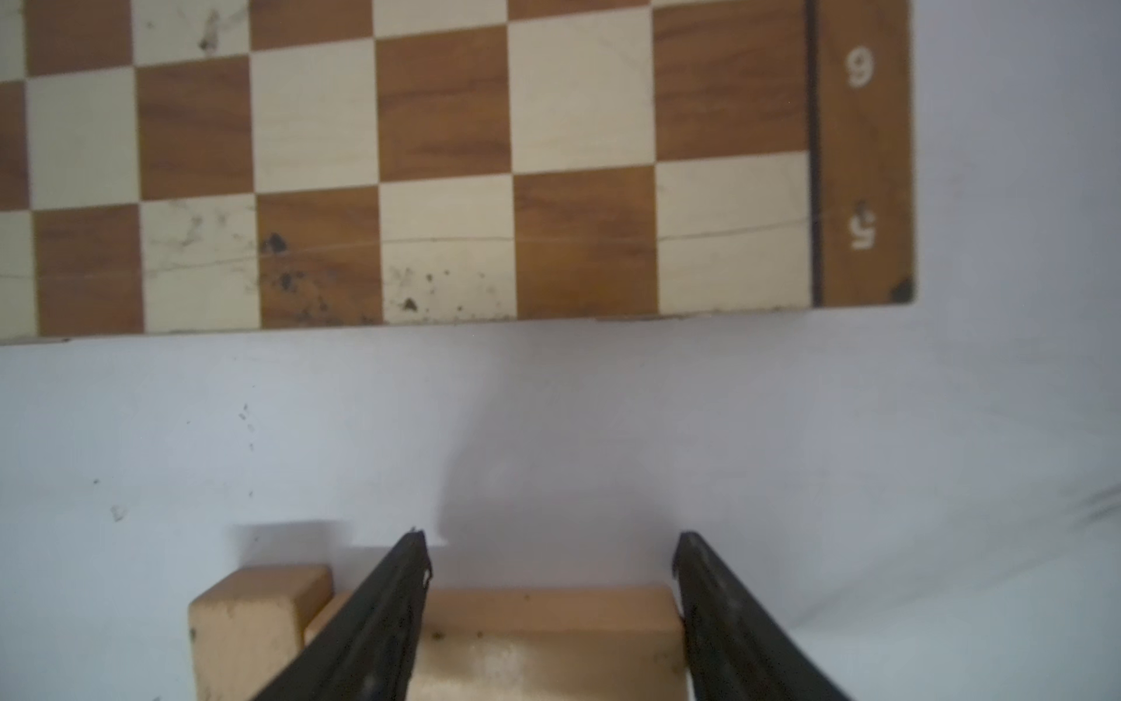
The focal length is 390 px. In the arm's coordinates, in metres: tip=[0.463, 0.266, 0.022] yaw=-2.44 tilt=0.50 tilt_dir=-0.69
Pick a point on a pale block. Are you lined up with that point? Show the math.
Pale block: pixel (546, 631)
Spot straight below the gripper: (552, 543)
Error right in the picture ≈ 0.000 m
Error up in the picture ≈ -0.012 m
Picture right, in the arm's axes = (cos(yaw), sin(yaw)) = (cos(-2.44), sin(-2.44)) = (-0.764, -0.645)
Picture up, in the arm's axes = (-sin(yaw), cos(yaw)) = (0.645, -0.764)
Move = error right · picture right + error up · picture up = 0.000 · (-0.764, -0.645) + (-0.012) · (0.645, -0.764) = (-0.008, 0.009) m
Target = tip + move = (0.463, 0.266) + (-0.008, 0.009) = (0.455, 0.275) m
Distance to move = √((-0.008)² + 0.009²) = 0.012 m
Lined up (within 0.02 m)? 0.012 < 0.02, so yes
